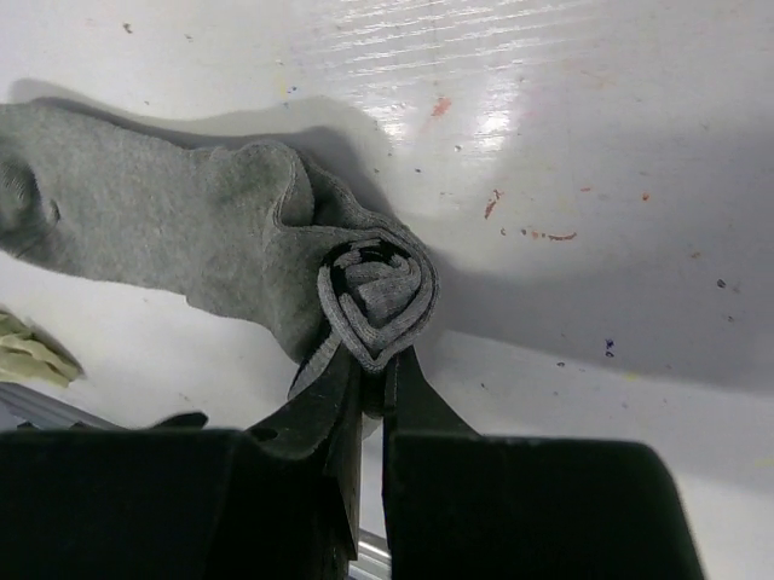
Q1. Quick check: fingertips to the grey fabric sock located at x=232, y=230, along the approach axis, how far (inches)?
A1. 1.7 in

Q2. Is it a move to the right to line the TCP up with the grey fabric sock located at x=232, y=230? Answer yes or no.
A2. no

